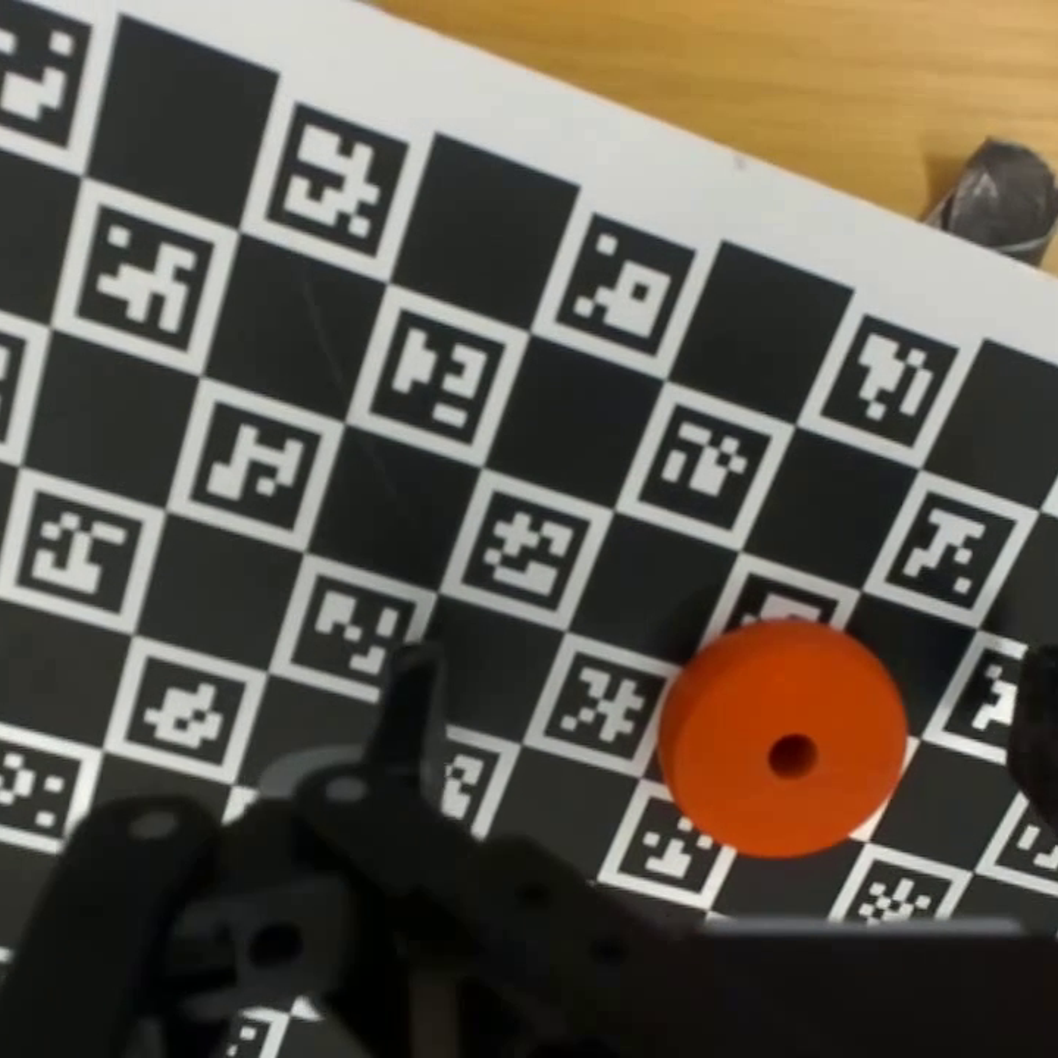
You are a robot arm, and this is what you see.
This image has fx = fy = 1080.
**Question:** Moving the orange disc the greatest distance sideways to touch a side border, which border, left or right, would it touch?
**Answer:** Left.

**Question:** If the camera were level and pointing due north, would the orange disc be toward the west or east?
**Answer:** East.

